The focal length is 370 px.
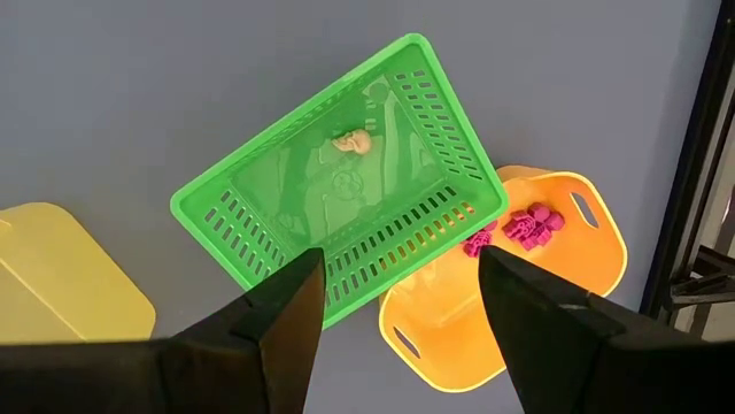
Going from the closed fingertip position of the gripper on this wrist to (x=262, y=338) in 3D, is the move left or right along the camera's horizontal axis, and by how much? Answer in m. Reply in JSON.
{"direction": "left", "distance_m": 0.027}

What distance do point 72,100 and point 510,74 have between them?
0.878ft

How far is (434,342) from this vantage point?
0.948 ft

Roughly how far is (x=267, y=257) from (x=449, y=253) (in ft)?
0.438

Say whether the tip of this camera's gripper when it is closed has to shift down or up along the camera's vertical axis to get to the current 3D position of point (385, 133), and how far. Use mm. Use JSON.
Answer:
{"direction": "up", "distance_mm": 65}

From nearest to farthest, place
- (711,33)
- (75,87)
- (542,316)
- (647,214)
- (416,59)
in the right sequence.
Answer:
(542,316) → (416,59) → (75,87) → (711,33) → (647,214)

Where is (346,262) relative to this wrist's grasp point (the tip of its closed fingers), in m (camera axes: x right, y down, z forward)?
(-0.023, 0.020, 0.146)

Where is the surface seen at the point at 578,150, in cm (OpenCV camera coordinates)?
(15.6, -4.1, 27.3)

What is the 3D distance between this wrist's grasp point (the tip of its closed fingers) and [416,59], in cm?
12.2

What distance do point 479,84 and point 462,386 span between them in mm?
204

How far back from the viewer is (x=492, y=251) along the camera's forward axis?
100 mm

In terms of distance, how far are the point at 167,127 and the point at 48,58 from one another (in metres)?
0.068

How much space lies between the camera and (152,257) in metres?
0.251

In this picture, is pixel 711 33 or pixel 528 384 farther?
pixel 711 33

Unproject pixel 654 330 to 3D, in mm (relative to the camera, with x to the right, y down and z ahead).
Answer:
(48, 21, 61)

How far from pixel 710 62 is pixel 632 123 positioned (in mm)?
64

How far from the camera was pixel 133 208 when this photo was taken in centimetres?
23.9

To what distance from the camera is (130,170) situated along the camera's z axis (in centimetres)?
23.1

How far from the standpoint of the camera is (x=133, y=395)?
1.47 inches

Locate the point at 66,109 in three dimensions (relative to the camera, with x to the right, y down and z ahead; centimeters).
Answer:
(-17.3, -5.5, 21.4)

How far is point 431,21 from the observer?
0.751ft

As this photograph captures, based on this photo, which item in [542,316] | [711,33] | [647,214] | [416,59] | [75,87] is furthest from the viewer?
[647,214]

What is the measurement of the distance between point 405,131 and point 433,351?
0.162m

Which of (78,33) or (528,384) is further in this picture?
(78,33)

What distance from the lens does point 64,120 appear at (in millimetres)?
216

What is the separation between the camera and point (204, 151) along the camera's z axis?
0.234 m

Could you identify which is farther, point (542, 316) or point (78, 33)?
point (78, 33)
